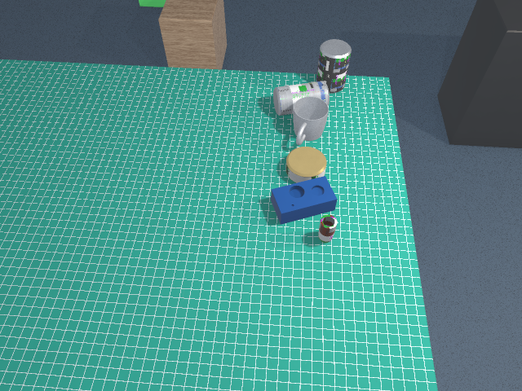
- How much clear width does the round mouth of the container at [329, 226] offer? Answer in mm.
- 22 millimeters.
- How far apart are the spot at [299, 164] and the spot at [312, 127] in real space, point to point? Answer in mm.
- 101 millimeters.
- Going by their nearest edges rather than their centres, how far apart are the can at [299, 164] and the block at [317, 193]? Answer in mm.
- 11 millimeters.
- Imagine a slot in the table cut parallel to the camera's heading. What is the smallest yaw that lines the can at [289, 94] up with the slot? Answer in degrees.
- 79°.
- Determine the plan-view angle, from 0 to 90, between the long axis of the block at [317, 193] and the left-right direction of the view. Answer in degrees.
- 17°.
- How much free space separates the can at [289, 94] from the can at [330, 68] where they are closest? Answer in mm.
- 20 millimeters.
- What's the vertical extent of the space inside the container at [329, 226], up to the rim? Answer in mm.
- 52 millimeters.
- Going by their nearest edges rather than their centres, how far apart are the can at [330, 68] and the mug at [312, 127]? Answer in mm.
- 102 millimeters.
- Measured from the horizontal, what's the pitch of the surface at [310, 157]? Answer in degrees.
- 0°.
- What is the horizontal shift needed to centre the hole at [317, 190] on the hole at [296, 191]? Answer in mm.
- 42 millimeters.
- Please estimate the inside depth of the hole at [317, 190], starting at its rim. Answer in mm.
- 6 millimeters.
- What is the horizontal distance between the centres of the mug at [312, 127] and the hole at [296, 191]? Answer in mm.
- 212 millimeters.
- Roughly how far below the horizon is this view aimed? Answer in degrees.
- 53°.
